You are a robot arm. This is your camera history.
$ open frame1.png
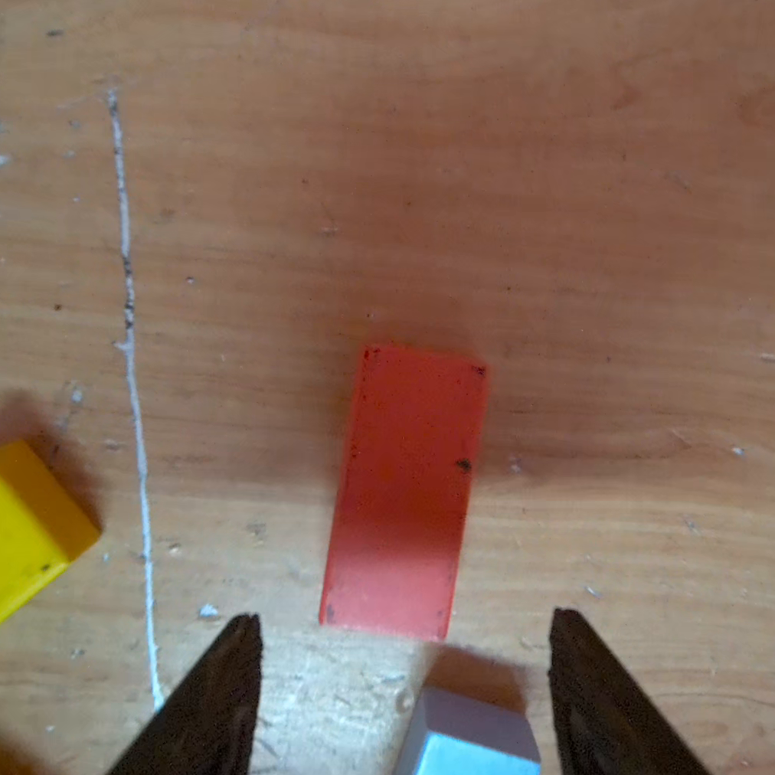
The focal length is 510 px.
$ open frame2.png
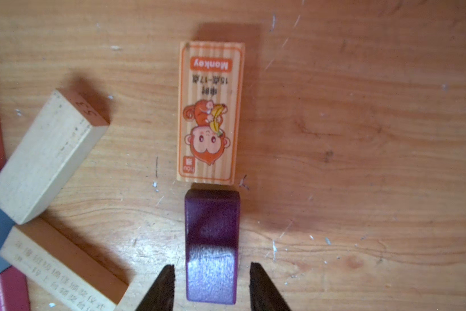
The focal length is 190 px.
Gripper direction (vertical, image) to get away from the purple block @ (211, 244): down.
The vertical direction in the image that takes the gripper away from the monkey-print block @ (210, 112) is down.
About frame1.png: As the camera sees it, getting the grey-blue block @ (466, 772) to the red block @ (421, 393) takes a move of 1.1 cm left, 8.3 cm up and 0.6 cm back.
